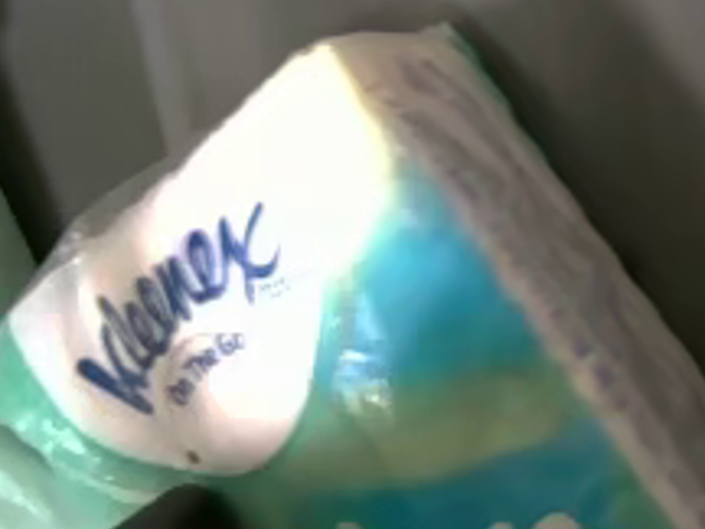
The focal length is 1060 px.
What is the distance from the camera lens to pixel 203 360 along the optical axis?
91 mm

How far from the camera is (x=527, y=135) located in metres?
0.105

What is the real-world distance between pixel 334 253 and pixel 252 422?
0.60 inches

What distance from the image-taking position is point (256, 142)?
87 millimetres

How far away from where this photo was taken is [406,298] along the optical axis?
83 mm

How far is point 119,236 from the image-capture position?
0.096 metres

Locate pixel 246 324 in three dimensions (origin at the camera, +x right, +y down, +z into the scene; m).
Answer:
(-0.008, 0.005, 0.089)

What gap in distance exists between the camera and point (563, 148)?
10.4 centimetres

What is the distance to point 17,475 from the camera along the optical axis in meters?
0.112

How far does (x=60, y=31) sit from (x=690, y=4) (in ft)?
0.225

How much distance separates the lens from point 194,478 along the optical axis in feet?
0.310

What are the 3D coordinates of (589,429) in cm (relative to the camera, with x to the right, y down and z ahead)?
(1.8, 1.2, 7.9)

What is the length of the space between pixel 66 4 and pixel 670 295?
0.072m

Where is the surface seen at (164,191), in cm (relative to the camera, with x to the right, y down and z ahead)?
(-1.5, -0.6, 9.3)

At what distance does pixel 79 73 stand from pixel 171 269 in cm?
4.3

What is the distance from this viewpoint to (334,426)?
0.282 feet
